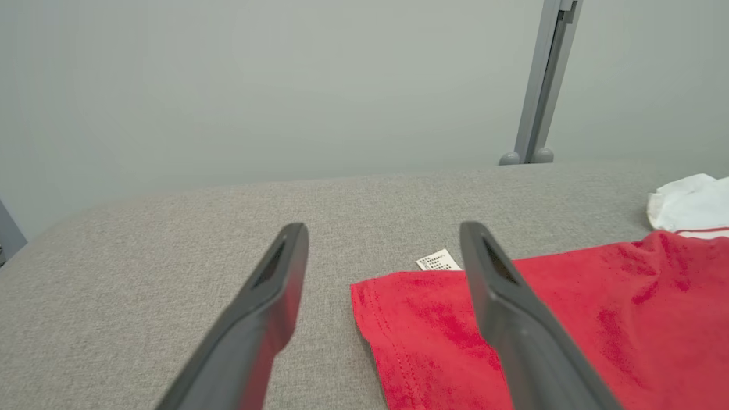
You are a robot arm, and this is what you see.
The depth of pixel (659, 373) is 19.8 centimeters.
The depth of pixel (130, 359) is 24.4 centimeters.
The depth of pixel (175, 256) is 32.5 centimeters.
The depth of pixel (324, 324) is 25.2 centimeters.
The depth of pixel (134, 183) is 67.4 centimeters.
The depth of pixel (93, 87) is 57.2 centimeters.
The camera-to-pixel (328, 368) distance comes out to 22.6 centimeters.
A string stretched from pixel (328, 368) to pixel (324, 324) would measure 3.1 centimeters.
